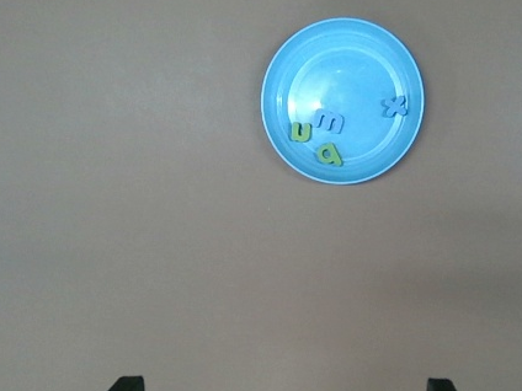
Would the blue plate make it through a 50 centimeters-wide passage?
Options: Yes | No
Yes
Could you estimate how far the blue plate is from the camera?
Options: 59.3 centimeters | 31.8 centimeters | 110.4 centimeters
59.3 centimeters
